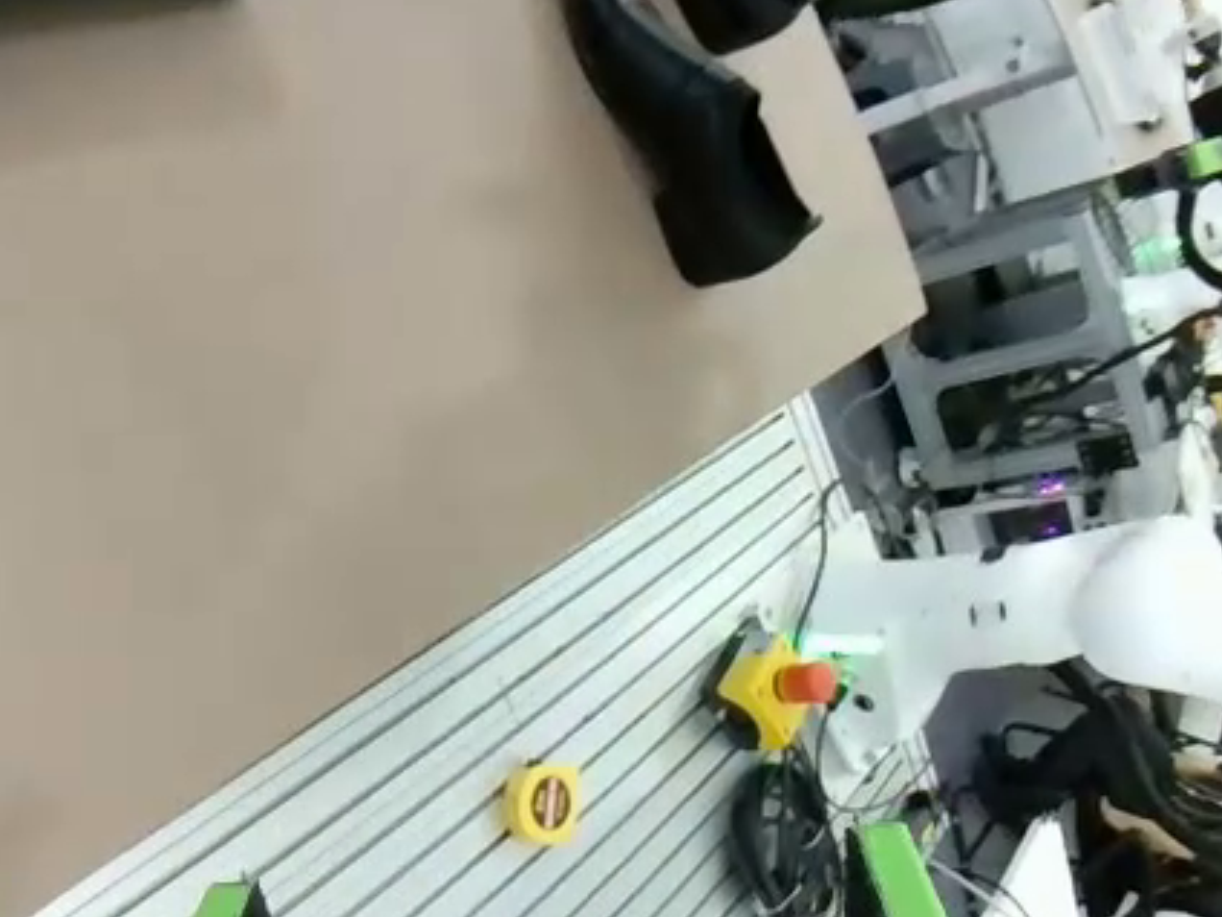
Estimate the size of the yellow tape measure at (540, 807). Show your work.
Real span: about 6.1 cm
Edge pixels: (540, 762), (540, 846)
Span in the image = 846 - 762 = 84 px
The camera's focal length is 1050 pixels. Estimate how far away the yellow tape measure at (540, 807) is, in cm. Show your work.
Distance from the camera = focal length * real span / span in the image = 1050 * 6.1 / 84 = 76.2 cm
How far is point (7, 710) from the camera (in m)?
0.394
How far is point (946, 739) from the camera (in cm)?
288.4
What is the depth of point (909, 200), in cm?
290.3
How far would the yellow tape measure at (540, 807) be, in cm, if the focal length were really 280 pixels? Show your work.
Distance from the camera = focal length * real span / span in the image = 280 * 6.1 / 84 = 20.3 cm
